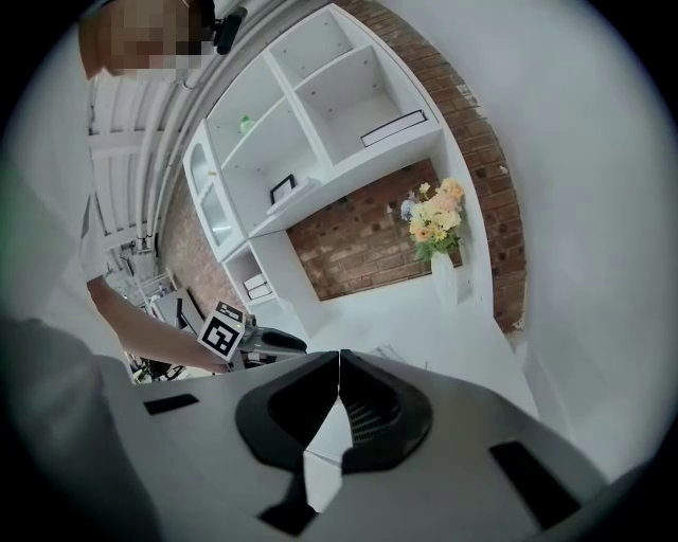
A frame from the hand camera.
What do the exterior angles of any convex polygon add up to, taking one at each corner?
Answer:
They always add up to 360 degrees.
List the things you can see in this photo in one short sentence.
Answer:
There are black gripper jaws, a white desk and shelves, a vase of flowers, a picture frame, a small green object, a brick wall, a square marker and part of a person.
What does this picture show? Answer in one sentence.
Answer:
A fisheye view past a gripper shows a white desk with shelves above it against a brick wall, a vase of flowers on the desk, and a person at the left holding a device with a black-and-white square marker.
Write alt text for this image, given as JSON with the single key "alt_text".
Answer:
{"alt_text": "Fisheye view from a gripper facing a white desk and shelving unit, with colourful flowers in a white vase and a brick wall behind."}
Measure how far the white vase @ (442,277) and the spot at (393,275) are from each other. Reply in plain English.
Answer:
About 28.2 cm.
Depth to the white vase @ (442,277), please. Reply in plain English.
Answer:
About 45.9 cm from the camera.
